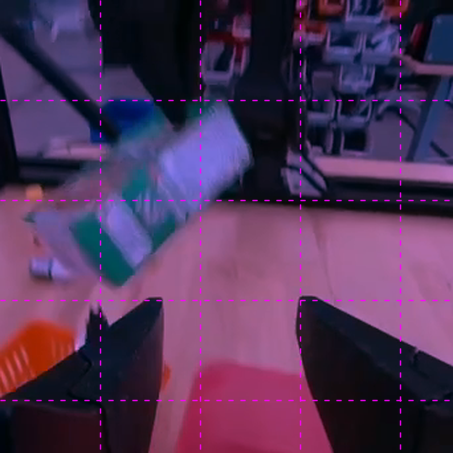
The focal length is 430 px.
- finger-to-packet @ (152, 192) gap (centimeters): 13
